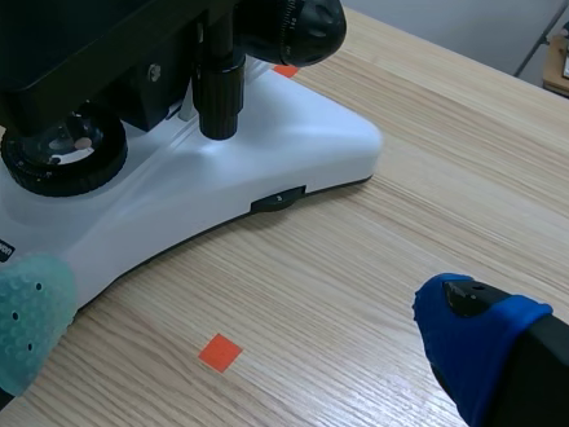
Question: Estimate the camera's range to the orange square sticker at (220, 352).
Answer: 12.2 in

